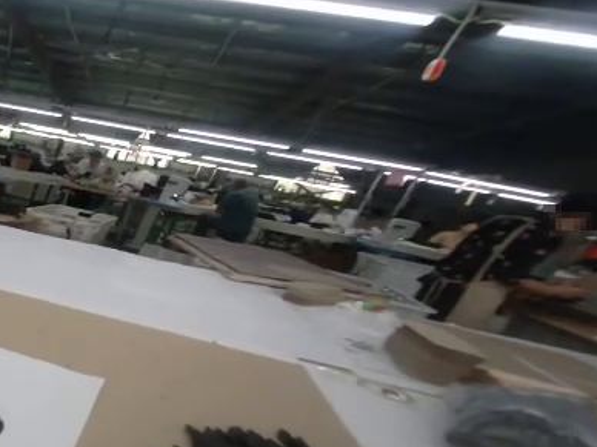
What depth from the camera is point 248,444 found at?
68.8 cm

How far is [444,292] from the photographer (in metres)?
3.508

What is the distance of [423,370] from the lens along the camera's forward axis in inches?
58.93

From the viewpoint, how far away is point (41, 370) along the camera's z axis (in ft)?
2.112

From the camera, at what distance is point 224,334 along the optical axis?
1207 mm

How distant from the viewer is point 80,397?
2.012ft

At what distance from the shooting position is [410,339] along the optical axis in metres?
1.546
